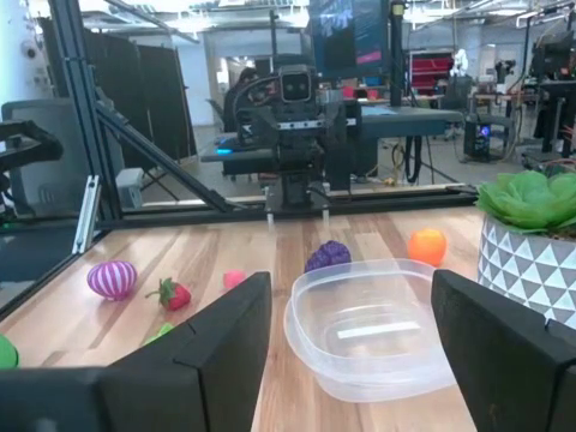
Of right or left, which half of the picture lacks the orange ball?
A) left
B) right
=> A
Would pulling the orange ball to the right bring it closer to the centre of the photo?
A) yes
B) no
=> B
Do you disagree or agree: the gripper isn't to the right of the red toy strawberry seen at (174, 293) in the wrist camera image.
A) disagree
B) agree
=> A
